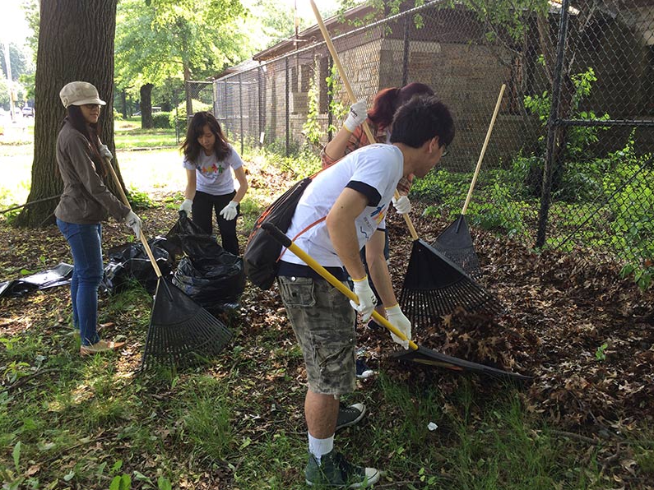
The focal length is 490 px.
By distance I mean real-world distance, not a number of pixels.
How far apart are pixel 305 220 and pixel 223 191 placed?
258cm

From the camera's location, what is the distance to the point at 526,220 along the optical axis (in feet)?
20.0

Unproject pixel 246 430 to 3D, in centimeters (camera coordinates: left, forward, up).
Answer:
(43, 262, -99)

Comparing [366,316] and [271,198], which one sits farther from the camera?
[271,198]

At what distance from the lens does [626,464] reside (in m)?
2.07

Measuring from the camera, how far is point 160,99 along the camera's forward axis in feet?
144

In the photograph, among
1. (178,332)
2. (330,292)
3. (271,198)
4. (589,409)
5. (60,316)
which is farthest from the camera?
(271,198)

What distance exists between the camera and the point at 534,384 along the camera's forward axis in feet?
8.39

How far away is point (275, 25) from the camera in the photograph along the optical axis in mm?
56214

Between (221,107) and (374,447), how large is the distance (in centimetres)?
2024

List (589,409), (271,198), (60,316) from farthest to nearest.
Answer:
(271,198) → (60,316) → (589,409)

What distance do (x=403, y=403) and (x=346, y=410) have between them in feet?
1.00

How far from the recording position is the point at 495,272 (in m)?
4.45

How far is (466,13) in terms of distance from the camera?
373 inches

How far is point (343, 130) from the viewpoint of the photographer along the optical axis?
2908 millimetres

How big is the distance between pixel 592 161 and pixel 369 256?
562 cm

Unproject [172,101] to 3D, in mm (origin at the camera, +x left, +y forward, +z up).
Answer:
(13480, 42801, 12511)

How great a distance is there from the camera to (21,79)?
94.5ft

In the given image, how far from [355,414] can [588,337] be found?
1.63 metres

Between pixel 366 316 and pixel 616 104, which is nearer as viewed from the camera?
pixel 366 316

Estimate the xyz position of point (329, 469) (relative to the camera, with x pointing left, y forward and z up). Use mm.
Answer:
(-11, 2119, -967)

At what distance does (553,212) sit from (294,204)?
4.35 metres

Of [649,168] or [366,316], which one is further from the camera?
[649,168]
